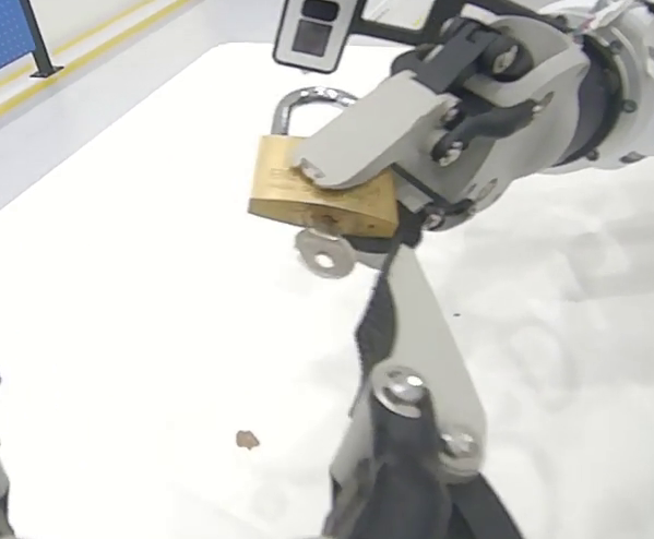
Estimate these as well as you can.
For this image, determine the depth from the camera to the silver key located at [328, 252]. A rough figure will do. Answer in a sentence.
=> Its depth is about 166 mm.
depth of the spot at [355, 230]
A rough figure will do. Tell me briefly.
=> Roughly 169 mm from the viewpoint.
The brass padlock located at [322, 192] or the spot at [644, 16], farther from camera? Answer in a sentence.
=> That would be the spot at [644, 16].
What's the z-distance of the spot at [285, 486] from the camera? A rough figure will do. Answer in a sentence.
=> I'd estimate 284 mm.
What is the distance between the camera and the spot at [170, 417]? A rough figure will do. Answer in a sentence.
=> The spot at [170, 417] sits about 310 mm away.
